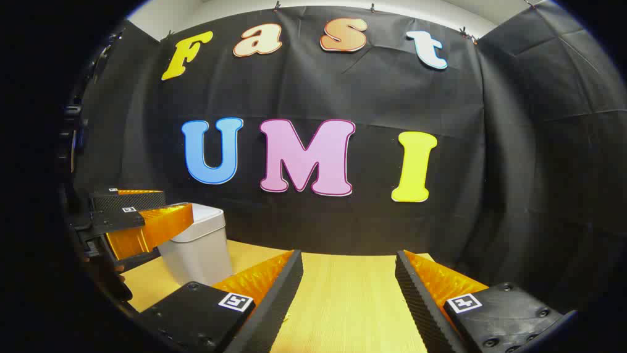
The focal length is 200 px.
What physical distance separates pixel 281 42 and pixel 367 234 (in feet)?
3.399

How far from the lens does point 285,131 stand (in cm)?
74.3

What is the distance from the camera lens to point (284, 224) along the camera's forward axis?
0.821 metres

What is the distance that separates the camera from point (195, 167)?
2.624 feet

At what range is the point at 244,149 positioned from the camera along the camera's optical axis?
773 millimetres

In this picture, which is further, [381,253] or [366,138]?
[381,253]

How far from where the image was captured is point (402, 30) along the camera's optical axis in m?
0.604

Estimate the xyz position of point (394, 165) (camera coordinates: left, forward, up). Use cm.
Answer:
(-30.9, 71.3, 4.6)

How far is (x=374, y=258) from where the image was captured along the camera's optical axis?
2.531 ft

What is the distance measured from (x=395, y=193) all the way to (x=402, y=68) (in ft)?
1.965

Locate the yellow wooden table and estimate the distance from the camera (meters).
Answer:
(346,316), 0.421 meters

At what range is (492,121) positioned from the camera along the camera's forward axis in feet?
1.892

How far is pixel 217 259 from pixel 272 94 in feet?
2.294

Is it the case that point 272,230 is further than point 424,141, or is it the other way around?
point 272,230

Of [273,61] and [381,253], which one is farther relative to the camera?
[381,253]

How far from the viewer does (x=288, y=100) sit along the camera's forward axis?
28.53 inches

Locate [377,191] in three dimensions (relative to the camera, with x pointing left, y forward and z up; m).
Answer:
(-0.250, 0.742, -0.070)

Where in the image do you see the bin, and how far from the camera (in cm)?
(202, 248), 44.7 cm

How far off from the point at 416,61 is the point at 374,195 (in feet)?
2.247
